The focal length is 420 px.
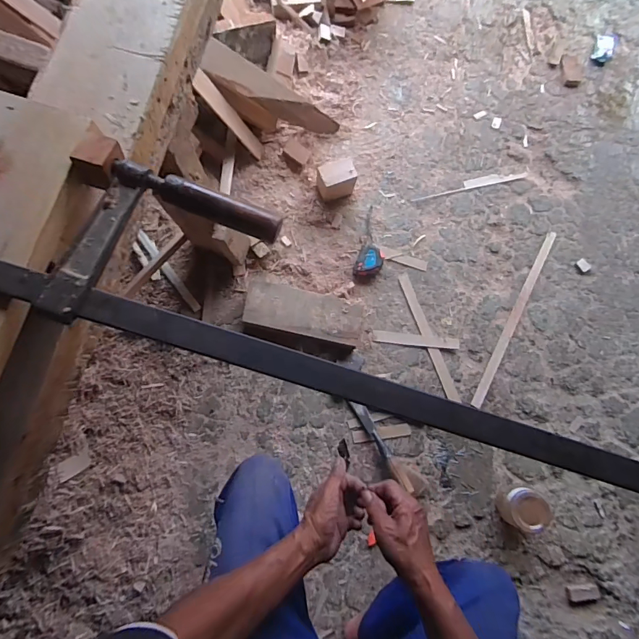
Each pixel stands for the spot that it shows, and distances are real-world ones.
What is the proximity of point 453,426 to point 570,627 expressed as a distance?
1.037 meters

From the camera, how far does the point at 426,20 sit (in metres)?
1.349

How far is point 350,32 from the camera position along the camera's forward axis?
51.27 inches

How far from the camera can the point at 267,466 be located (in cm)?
68.7

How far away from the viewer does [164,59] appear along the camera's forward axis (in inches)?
19.94

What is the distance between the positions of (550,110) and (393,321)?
0.825 meters

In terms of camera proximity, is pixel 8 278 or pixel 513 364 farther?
pixel 513 364

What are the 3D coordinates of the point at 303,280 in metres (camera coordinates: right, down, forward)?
(-0.046, -0.108, 1.177)

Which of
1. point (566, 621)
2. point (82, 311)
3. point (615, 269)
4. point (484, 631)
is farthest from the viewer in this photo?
point (615, 269)

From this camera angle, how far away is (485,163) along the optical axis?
4.148 ft

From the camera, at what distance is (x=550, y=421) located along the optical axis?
3.678 feet

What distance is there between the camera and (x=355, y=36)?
51.25 inches

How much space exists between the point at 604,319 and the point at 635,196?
0.388 m

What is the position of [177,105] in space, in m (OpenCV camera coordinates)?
(-0.199, -0.298, 0.590)

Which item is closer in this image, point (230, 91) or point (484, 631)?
point (484, 631)

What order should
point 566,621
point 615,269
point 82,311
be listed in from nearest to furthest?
point 82,311
point 566,621
point 615,269

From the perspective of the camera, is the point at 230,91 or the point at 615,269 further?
the point at 615,269

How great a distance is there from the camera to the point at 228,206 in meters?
0.393

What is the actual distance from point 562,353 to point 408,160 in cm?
70.0

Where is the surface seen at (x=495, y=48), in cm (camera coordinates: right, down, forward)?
(55.8, -86.0, 134.2)

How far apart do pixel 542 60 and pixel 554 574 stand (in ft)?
4.851

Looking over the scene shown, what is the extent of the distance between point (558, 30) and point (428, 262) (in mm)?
887

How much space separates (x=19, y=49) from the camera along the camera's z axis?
630 mm
